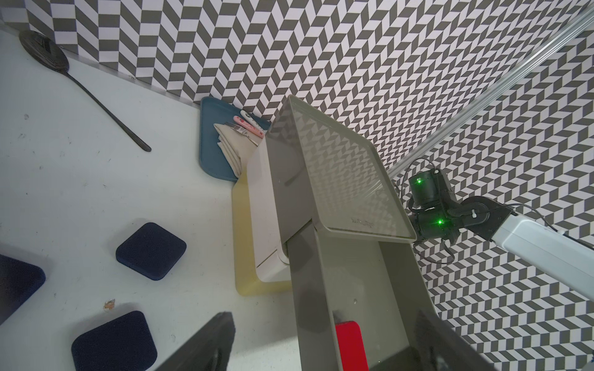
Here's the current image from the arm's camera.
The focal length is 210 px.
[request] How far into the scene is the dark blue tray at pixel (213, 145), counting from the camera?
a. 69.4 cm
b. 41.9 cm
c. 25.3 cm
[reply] b
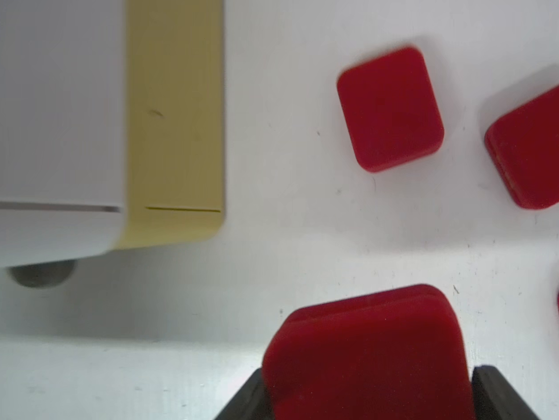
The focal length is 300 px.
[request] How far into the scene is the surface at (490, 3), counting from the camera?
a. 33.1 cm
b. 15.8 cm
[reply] b
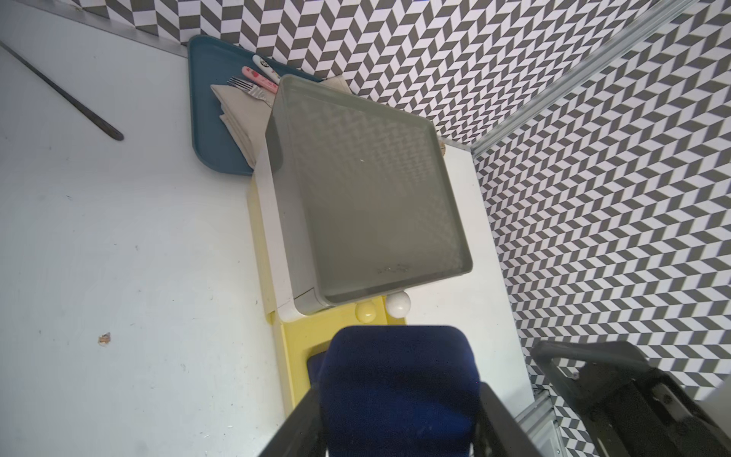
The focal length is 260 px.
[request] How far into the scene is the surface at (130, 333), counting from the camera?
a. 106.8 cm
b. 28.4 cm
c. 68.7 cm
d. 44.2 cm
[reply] b
